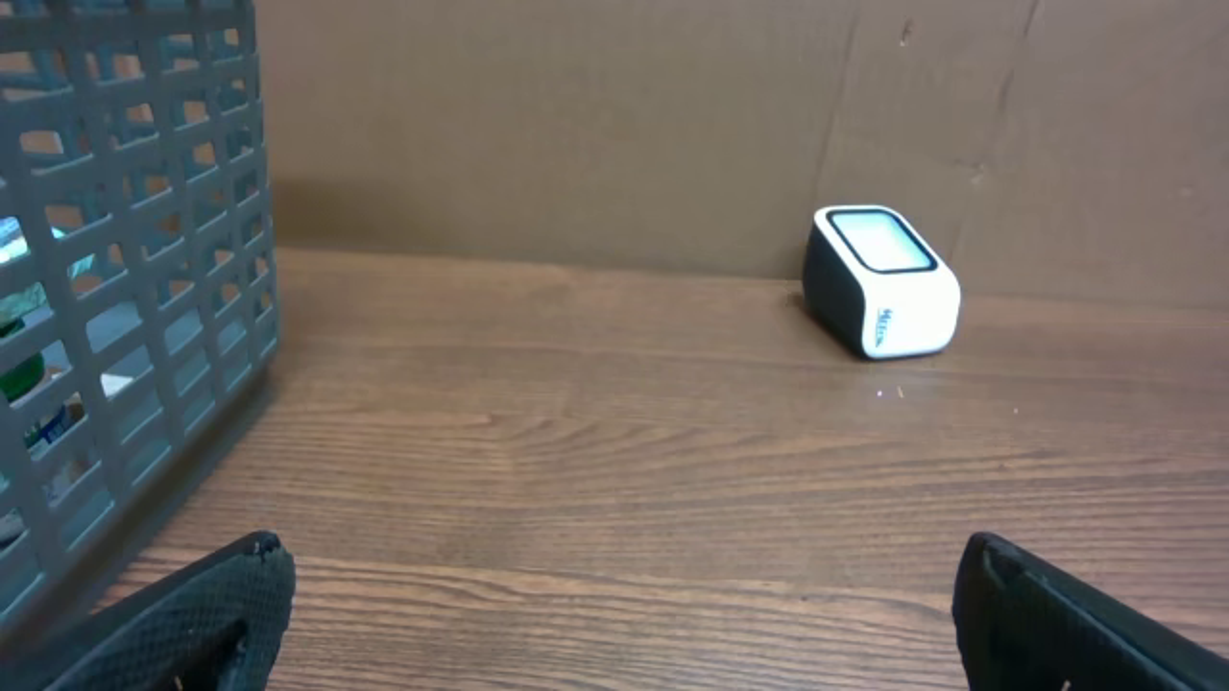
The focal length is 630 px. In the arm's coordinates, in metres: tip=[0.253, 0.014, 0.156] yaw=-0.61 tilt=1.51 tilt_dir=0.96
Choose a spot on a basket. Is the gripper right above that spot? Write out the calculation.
Basket: pixel (139, 346)
Going straight down, the gripper lands: below the image
Error right in the image ≈ -0.201 m
Error up in the image ≈ 0.165 m
Image right, in the arm's axes = (cos(yaw), sin(yaw)) = (cos(-0.61), sin(-0.61)) = (0.820, -0.573)
Image up, in the arm's axes = (-sin(yaw), cos(yaw)) = (0.573, 0.820)
Move = error right × image right + error up × image up = -0.201 × (0.820, -0.573) + 0.165 × (0.573, 0.820) = (-0.070, 0.250) m
Target = tip + move = (0.253, 0.014) + (-0.070, 0.250) = (0.183, 0.264) m
Length of the move = √((-0.070)² + 0.250²) = 0.260 m
Lined up (within 0.02 m)? 0.260 ≥ 0.02, so no
